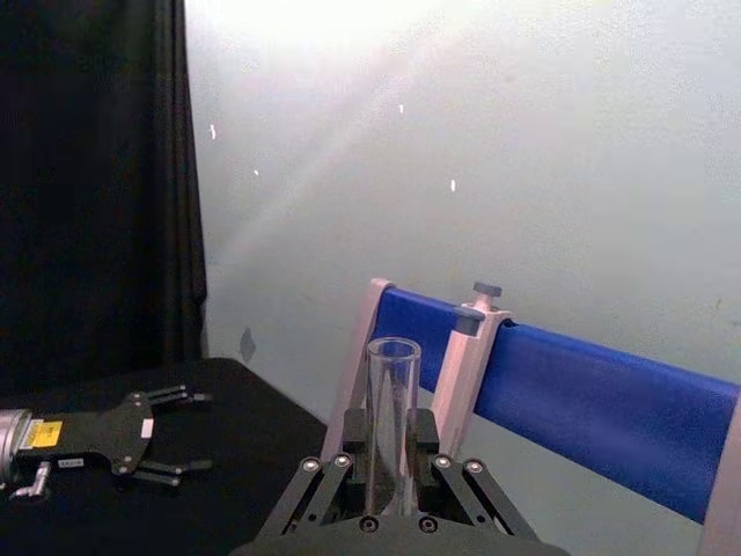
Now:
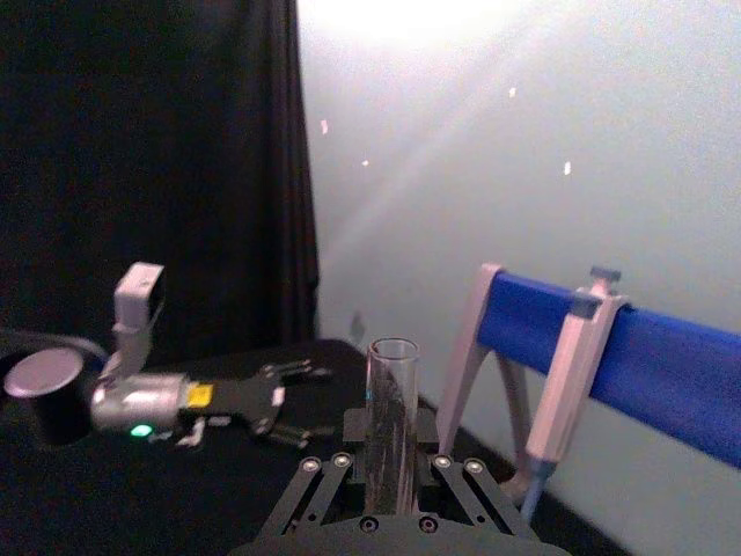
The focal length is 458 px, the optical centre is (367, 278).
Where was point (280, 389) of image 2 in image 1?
[149, 421]
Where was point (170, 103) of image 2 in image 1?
[27, 93]
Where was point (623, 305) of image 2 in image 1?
[504, 320]
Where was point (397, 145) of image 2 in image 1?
[289, 156]
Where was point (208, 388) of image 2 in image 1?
[57, 425]
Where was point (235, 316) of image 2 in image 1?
[107, 337]
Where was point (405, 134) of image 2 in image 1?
[297, 145]
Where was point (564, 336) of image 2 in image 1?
[450, 351]
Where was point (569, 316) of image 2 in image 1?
[454, 332]
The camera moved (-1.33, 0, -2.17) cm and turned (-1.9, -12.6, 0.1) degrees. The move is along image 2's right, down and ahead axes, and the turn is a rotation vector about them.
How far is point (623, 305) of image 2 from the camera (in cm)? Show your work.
Same point in image 1: (504, 320)
Lens distortion: small
Without the rotation = (504, 320) rotated by (1.9, 12.6, -0.1) degrees = (623, 308)
Disparity in y = 308 − 305 = 3 px, too small to triangulate
Depth ≈ 30.8 cm
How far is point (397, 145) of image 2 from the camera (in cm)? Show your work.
Same point in image 1: (289, 156)
Lens distortion: small
Without the rotation = (289, 156) rotated by (1.9, 12.6, -0.1) degrees = (390, 141)
Disparity in x = 390 − 397 = -7 px, too small to triangulate
Depth ≈ 73.2 cm
